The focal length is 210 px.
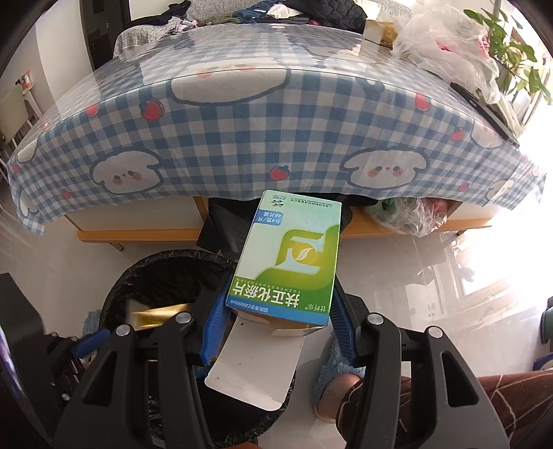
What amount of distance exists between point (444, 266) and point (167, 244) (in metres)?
0.89

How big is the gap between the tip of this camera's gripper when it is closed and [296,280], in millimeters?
35

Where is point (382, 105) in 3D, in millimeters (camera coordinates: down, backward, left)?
(-114, -164, -95)

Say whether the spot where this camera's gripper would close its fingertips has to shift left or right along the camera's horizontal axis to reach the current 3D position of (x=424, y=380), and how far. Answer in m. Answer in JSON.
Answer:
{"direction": "right", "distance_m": 0.048}

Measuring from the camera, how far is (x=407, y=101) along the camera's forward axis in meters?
0.16

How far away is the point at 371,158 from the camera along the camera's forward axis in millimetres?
227

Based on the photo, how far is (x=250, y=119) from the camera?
0.18 m

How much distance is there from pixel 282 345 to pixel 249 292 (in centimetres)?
4.4

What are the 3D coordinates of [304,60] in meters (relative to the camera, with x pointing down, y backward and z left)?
(-0.163, -0.165, -0.022)

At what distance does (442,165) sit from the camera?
229 millimetres

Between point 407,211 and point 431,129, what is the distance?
8.08 inches

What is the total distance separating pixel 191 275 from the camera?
0.31 metres

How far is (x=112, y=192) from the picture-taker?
0.23m

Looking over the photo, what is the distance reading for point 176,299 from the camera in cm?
33.9

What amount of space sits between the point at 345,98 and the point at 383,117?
47 millimetres

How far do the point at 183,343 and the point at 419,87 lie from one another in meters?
0.30

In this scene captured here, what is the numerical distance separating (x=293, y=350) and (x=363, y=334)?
0.179 feet

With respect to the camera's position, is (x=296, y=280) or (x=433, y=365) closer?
(x=433, y=365)

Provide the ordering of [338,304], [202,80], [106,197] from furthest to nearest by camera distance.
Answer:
1. [106,197]
2. [202,80]
3. [338,304]

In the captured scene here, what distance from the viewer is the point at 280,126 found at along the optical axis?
18.7cm

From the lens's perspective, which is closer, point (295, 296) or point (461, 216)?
point (295, 296)

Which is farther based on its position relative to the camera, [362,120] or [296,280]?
[362,120]

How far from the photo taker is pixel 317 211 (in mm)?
118

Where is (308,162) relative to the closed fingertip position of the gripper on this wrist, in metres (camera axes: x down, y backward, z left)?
(-0.107, -0.104, -0.029)

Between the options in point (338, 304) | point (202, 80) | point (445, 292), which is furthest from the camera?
point (445, 292)

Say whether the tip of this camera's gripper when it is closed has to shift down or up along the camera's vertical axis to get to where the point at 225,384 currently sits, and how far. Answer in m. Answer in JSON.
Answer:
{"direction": "down", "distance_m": 0.057}

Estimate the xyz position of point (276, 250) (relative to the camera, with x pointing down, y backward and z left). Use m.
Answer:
(0.013, -0.105, 0.003)
